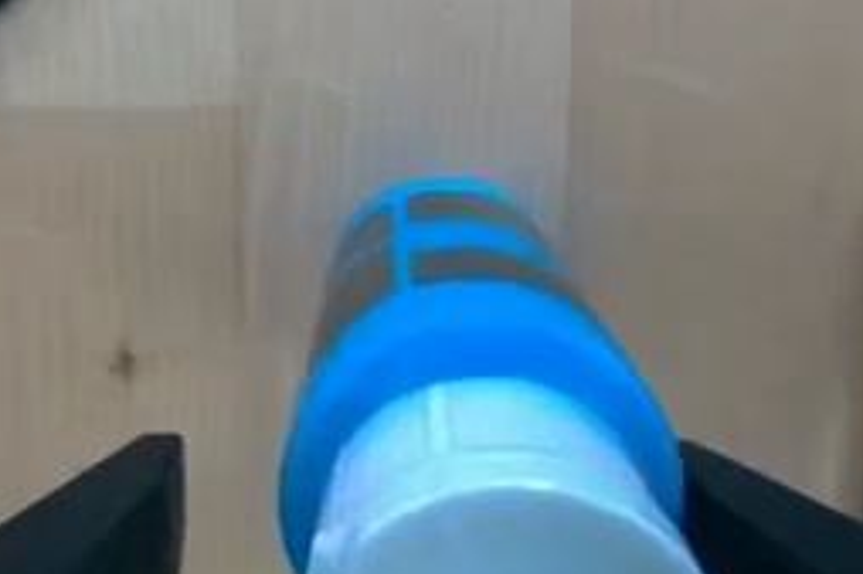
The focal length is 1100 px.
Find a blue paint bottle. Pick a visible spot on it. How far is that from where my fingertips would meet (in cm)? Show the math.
Where the fingertips would meet: pixel (411, 485), depth ≈ 11.0 cm
Blue paint bottle: pixel (477, 534), depth ≈ 6.5 cm
Ahead = object depth - fingertip depth = 6.5 - 11.0 = -4.5 cm
Right of the fingertips ≈ 0.0 cm
Down from the fingertips ≈ -0.5 cm
Straight-line distance = sqrt(ahead^2 + right^2 + down^2) = sqrt((-4.5)^2 + 0.0^2 + (-0.5)^2) = 4.5 cm
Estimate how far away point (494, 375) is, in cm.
8.5
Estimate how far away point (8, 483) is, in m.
0.174
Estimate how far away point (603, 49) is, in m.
0.154
